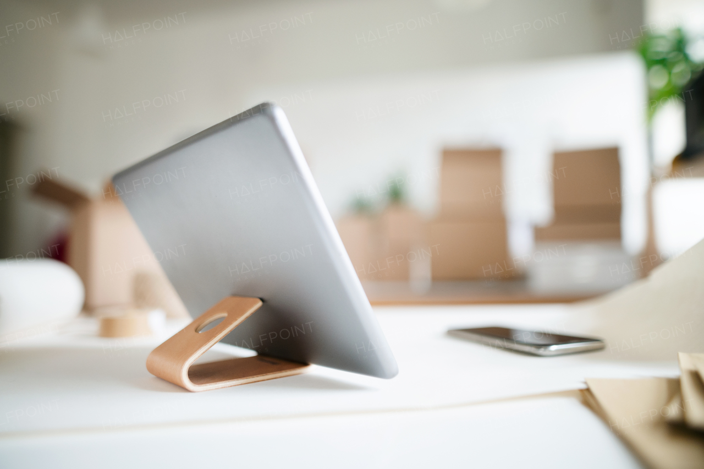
Prompt: which is bigger between the silver tablet at (256, 241) and the smartphone at (528, 341)
Response: The silver tablet.

